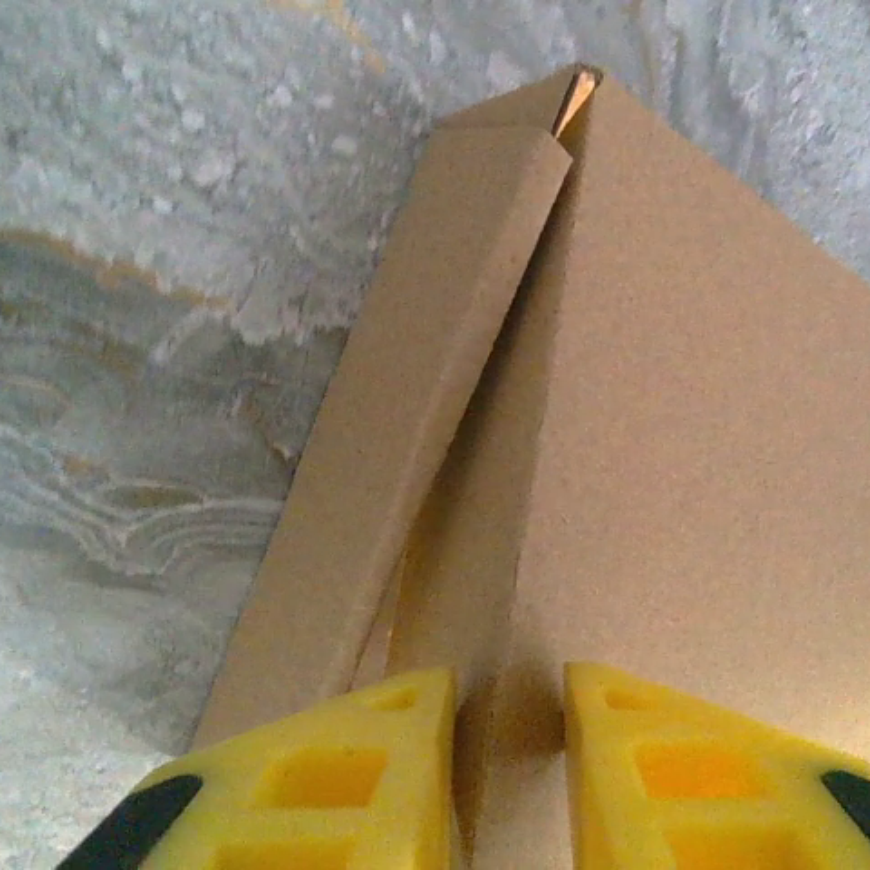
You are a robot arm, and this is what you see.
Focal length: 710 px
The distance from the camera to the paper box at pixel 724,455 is 118 mm.
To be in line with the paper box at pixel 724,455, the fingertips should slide 36 mm right.
